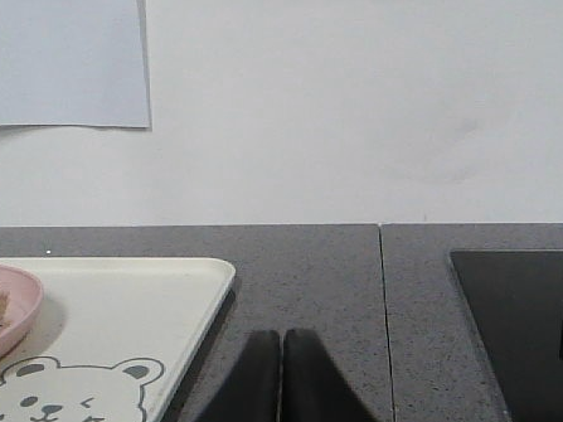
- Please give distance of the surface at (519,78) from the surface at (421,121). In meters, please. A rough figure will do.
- Approx. 0.11 meters.
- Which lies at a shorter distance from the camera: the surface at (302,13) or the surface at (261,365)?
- The surface at (261,365).
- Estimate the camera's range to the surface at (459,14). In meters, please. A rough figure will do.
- Approx. 0.63 meters.
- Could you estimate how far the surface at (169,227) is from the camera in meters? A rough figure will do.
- Approx. 0.71 meters.
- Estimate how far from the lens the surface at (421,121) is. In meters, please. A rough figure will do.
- Approx. 0.66 meters.
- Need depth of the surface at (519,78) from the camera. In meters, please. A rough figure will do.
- Approx. 0.64 meters.
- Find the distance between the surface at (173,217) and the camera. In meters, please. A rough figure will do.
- Approx. 0.72 meters.
